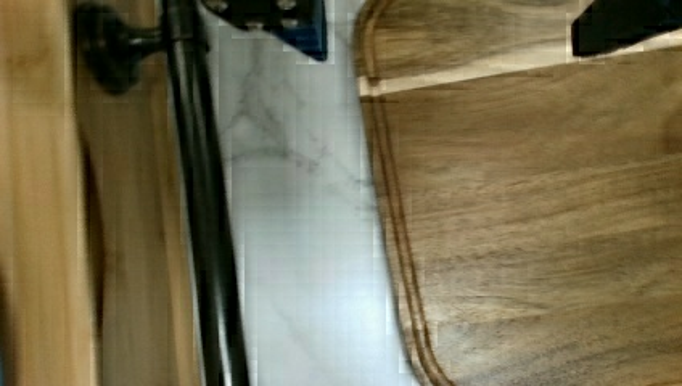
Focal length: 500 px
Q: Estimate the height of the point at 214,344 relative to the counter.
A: Around 9.2 cm.
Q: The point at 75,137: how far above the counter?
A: Around 13.1 cm.
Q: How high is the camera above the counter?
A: Around 33.7 cm.
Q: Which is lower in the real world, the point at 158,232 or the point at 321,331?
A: The point at 321,331.
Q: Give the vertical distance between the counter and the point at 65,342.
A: Around 13.4 cm.
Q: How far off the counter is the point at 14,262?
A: Around 13.5 cm.
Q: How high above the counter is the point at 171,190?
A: Around 2.1 cm.
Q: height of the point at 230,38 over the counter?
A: Around 0.0 cm.
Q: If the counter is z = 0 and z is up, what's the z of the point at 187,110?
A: Around 9.0 cm.
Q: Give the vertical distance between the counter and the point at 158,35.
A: Around 8.7 cm.
